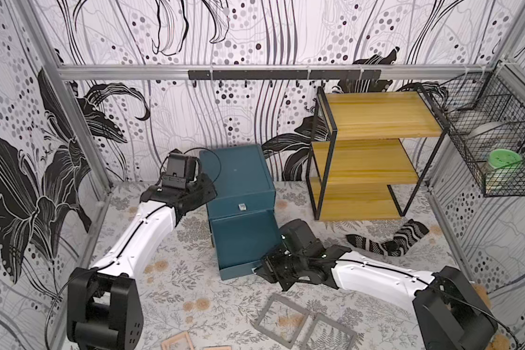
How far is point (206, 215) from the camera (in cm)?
93.3
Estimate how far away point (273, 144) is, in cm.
115.4
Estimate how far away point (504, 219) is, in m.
0.936
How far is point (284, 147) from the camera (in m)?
1.173
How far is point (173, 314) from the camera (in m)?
0.929
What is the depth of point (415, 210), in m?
1.154
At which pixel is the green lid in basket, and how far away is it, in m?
(497, 158), 0.809 m
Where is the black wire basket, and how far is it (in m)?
(505, 139), 0.910 m
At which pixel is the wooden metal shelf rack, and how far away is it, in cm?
(371, 154), 108.1 cm
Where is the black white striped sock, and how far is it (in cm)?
(413, 229), 107.5 cm
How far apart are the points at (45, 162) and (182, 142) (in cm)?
40.4
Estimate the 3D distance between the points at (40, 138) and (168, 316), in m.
0.575
